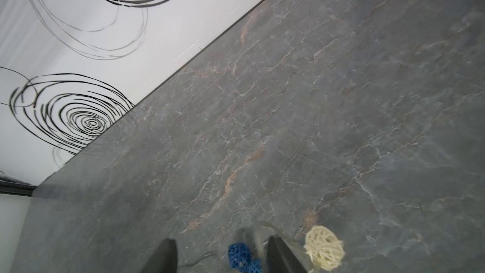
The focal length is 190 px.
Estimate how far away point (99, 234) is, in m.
0.398
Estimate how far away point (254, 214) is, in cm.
24.3
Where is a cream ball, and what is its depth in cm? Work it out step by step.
Position in the image: (323, 250)
Endpoints: (311, 261), (335, 235)
Span in the image = sqrt((335 - 311)^2 + (261 - 235)^2) = 35 px
True span ≈ 3.4 cm
Depth = focal length * true span / span in the image = 190 * 3.4 / 35 = 18.5 cm
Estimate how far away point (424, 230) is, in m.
0.162
